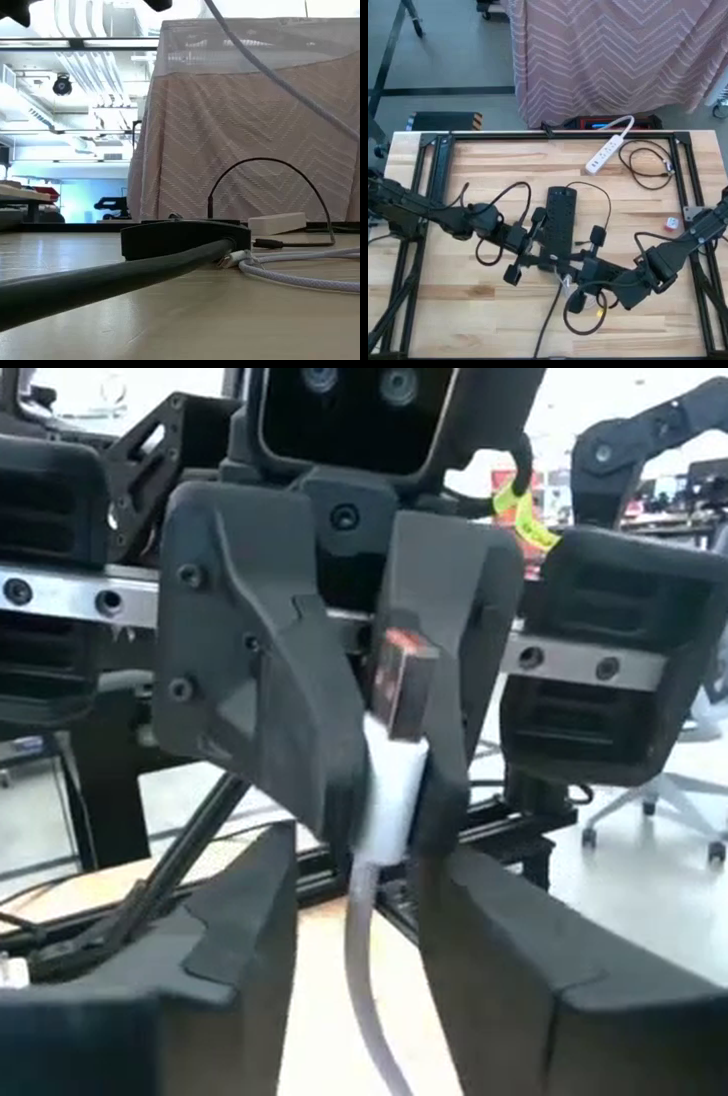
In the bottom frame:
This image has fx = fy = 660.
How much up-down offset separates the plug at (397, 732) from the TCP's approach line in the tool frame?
Up by 2.3 cm

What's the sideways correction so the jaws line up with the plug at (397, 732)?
Right by 0.5 cm

